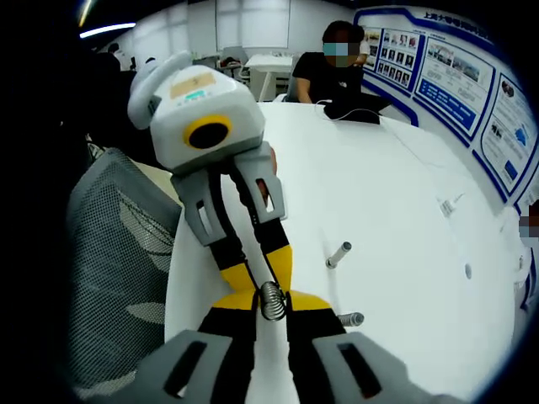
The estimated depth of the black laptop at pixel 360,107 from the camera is 48.3 cm.
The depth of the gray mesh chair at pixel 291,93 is 101.2 cm.
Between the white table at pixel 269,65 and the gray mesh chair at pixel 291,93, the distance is 74.9 cm.
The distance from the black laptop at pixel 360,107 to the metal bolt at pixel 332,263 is 54.4 cm.
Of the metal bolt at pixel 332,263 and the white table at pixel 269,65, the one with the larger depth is the white table.
